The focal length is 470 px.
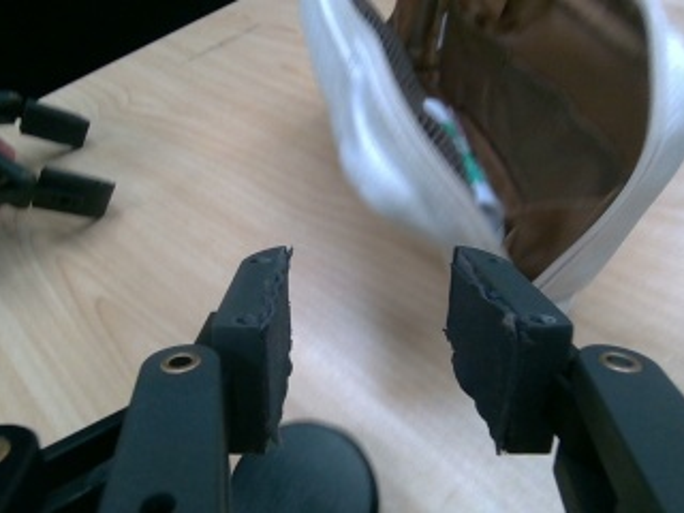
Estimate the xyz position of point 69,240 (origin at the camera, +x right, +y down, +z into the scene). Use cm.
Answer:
(-16.2, -0.9, 27.0)

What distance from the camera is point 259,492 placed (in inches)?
5.65

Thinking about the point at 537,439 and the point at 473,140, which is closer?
the point at 537,439

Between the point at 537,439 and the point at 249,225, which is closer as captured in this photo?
the point at 537,439

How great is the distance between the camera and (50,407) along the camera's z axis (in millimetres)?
197

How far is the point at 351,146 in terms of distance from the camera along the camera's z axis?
5.64 inches

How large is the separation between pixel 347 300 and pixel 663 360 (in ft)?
0.415

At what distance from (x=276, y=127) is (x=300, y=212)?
3.65 inches

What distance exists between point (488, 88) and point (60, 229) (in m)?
0.261

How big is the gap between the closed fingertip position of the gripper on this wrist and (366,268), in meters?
0.113

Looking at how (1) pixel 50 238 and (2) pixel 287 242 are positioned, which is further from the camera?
(1) pixel 50 238

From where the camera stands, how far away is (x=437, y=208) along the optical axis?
136mm

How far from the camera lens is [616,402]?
61mm

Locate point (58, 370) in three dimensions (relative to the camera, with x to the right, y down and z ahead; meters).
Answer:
(-0.131, 0.053, 0.210)

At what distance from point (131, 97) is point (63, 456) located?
384 mm

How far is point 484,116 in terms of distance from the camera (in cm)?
25.2

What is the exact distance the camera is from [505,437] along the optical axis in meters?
0.079

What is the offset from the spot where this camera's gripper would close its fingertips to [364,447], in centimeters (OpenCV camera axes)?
(0.2, 6.1, 5.7)

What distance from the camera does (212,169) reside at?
0.296m

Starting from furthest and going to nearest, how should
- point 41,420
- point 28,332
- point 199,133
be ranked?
point 199,133 > point 28,332 > point 41,420

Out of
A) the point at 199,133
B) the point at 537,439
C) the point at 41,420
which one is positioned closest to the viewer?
the point at 537,439

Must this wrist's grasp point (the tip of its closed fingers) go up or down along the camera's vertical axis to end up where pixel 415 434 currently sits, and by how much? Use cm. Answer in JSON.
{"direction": "down", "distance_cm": 5.7}

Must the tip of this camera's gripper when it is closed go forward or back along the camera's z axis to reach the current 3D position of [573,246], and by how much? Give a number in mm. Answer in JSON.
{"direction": "forward", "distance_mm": 37}

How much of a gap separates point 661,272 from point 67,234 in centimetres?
31.2

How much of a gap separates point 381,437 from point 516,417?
0.103 m

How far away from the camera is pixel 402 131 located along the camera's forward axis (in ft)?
0.430

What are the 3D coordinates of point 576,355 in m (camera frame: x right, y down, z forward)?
(0.036, 0.015, 0.072)
